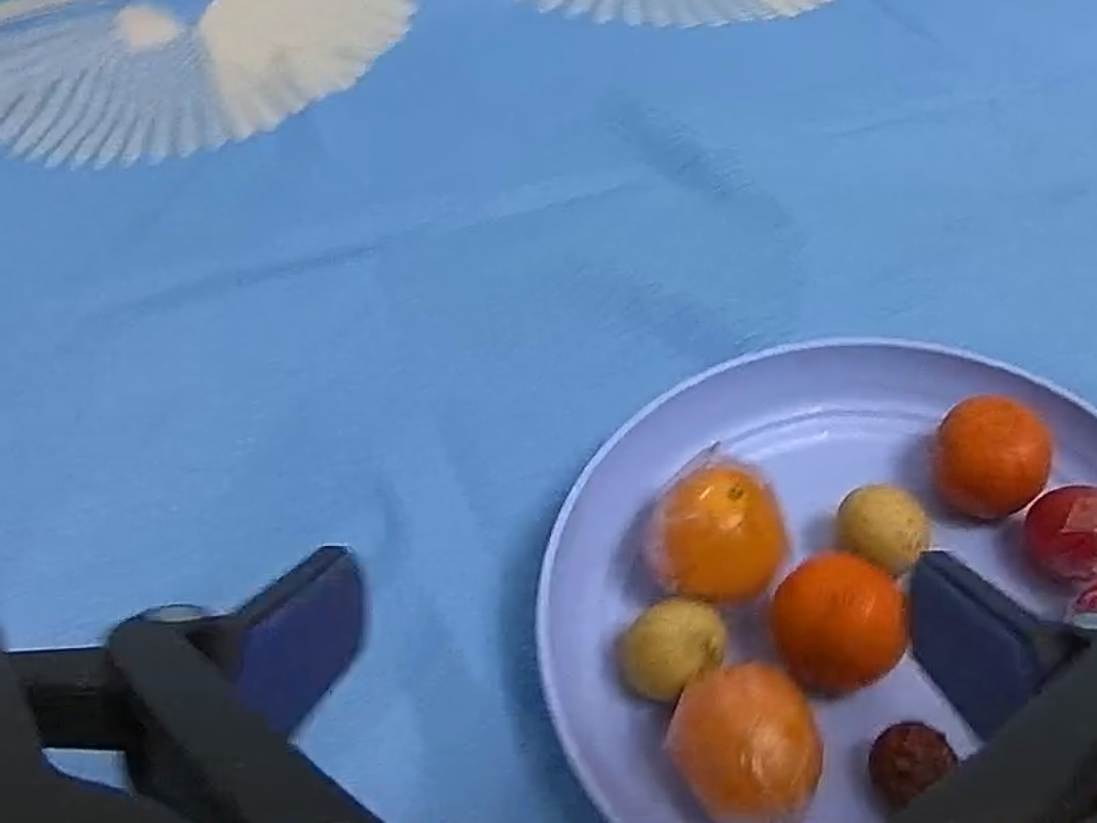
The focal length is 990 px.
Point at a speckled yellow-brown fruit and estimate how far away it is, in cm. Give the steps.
Pixel: (672, 644)
Opposite edges: (625, 682), (716, 611)
Apparent span = √((716 − 625)² + (682 − 611)²) = 115 px
Actual span ≈ 3.0 cm
Depth = focal length × actual span ÷ apparent span = 990 × 3.0 ÷ 115 = 25.8 cm
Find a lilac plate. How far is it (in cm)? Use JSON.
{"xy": [835, 418], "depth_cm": 31.3}
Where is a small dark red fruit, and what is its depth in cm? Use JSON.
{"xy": [1077, 530], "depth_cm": 26.0}
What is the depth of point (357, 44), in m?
0.495
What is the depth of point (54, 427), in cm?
30.9
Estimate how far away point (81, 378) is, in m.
0.326
